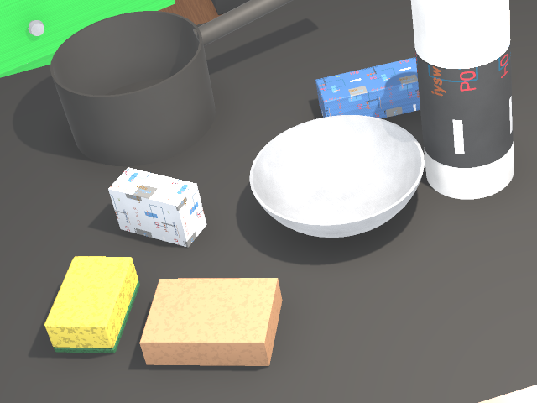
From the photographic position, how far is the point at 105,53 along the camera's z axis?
1389mm

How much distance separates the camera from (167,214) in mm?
1166

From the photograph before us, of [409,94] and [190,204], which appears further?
[409,94]

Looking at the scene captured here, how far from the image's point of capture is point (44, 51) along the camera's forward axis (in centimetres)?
209.9

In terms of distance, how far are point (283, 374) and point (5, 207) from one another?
0.410 meters

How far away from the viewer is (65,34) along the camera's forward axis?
6.897ft

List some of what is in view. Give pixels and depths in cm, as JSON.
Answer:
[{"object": "bowl", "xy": [337, 175], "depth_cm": 122.8}]

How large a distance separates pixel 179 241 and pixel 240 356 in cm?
18.3

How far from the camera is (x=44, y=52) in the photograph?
6.887 feet

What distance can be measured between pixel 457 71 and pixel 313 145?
0.207m

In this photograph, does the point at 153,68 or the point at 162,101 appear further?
the point at 153,68

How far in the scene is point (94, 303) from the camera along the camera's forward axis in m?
1.087

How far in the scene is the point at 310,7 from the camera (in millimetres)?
1504

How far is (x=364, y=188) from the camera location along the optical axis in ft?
3.960

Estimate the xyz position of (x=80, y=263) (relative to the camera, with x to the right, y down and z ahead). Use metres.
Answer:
(-0.180, 0.059, 1.134)

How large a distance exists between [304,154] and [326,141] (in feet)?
0.087

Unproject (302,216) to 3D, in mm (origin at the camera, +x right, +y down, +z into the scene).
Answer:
(34, 15, 1187)

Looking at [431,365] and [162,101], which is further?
[162,101]
